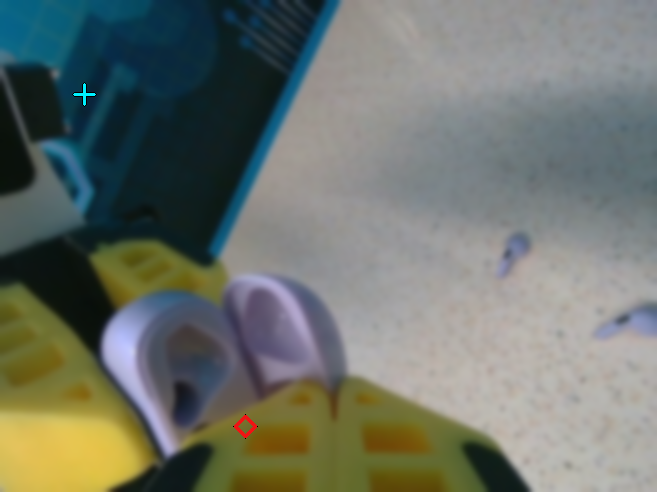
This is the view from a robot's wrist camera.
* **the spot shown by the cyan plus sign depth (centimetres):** 58
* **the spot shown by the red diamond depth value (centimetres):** 7
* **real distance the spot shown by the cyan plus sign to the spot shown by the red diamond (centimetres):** 66
